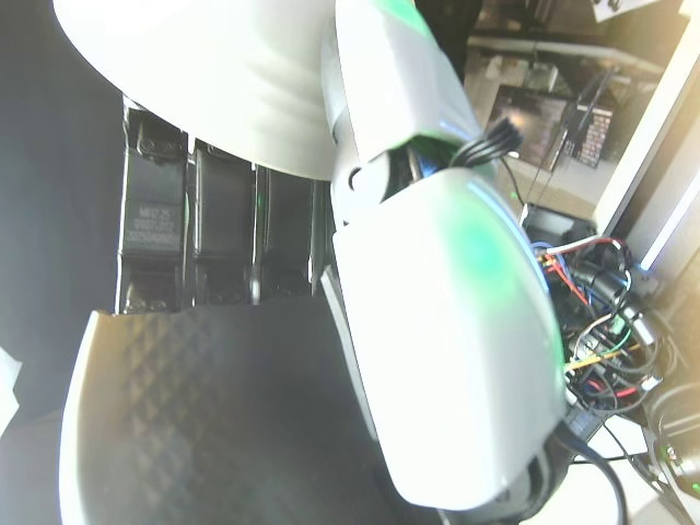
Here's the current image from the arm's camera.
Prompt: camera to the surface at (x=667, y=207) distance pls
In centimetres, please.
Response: roughly 38.3 cm

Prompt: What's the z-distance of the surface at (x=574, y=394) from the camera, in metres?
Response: roughly 0.413 m

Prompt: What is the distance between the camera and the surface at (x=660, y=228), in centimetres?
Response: roughly 39.2 cm

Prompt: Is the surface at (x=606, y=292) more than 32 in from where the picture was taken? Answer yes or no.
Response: no

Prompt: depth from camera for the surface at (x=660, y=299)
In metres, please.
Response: roughly 0.383 m

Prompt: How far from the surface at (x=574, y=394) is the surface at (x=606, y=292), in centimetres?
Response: roughly 14.9 cm

